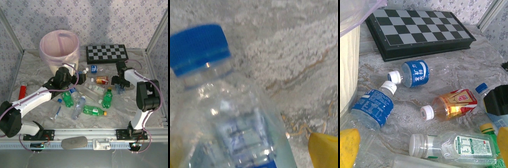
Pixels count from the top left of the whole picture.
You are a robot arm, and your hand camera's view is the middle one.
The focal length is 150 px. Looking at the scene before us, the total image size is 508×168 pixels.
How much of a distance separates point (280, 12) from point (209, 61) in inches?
2.64

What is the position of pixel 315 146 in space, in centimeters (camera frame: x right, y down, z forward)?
(3.5, 3.6, 8.8)

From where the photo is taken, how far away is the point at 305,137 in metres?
0.128

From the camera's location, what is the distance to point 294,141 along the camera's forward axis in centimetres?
12.7

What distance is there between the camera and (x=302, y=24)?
4.32 inches

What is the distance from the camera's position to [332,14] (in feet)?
0.363

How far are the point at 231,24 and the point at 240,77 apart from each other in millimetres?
38

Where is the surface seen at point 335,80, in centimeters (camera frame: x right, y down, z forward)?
(6.3, -0.3, 12.1)

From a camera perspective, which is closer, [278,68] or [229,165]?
[229,165]

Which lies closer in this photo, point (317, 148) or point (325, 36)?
point (317, 148)

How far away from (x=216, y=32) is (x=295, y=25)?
0.064m

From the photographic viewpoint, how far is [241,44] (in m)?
0.108

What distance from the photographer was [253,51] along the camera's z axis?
0.360ft

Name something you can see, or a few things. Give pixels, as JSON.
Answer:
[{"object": "blue-cap bottle", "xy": [224, 118]}]

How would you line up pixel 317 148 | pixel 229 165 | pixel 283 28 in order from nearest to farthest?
pixel 229 165, pixel 317 148, pixel 283 28

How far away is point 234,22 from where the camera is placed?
4.12 inches

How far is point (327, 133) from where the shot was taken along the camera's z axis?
0.423 ft

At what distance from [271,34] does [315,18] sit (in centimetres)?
3.4
